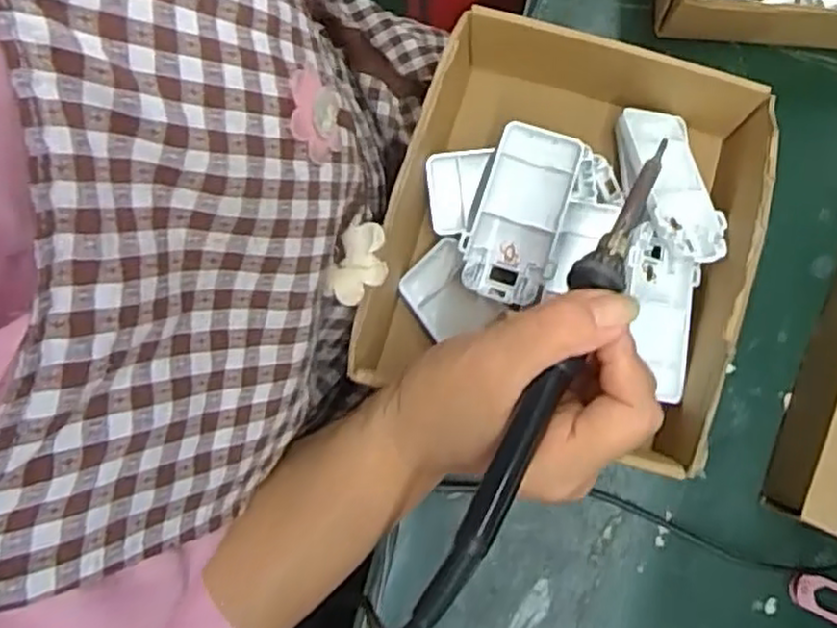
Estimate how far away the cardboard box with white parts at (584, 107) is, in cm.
41.5
